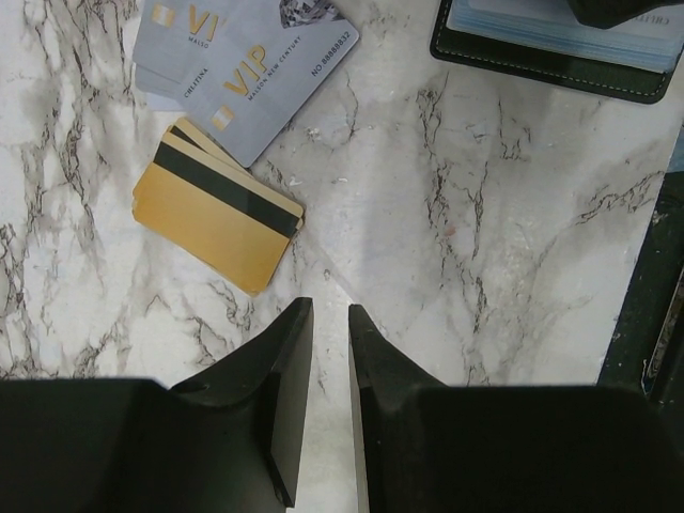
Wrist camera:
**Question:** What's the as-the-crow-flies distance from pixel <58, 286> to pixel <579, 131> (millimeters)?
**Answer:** 306

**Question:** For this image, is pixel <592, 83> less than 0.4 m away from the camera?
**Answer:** Yes

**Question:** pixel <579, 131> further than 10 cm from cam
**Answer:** Yes

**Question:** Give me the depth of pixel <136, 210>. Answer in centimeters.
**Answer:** 23

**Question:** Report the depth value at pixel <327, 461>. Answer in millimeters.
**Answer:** 256

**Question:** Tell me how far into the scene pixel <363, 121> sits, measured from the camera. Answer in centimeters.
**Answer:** 21

